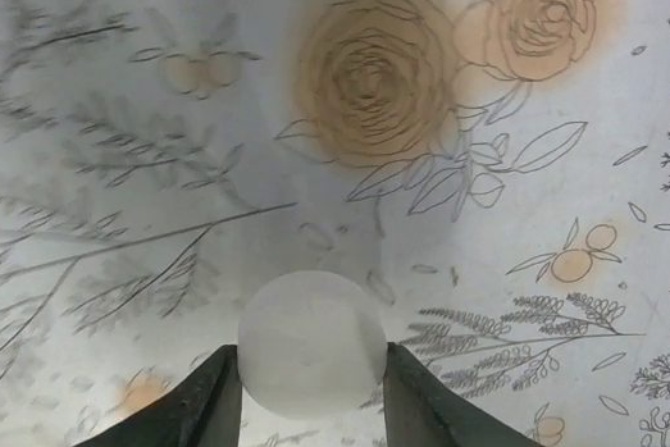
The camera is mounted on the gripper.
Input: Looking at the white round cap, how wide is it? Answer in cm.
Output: 3.8
